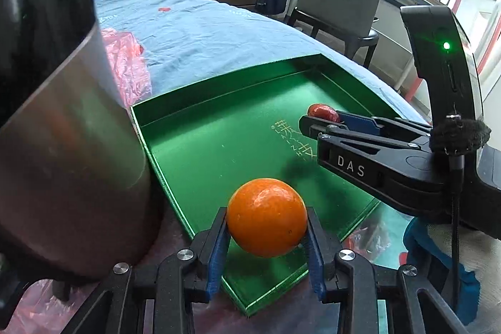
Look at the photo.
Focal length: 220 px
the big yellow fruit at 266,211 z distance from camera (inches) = 3.5
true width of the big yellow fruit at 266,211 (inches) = 1.4
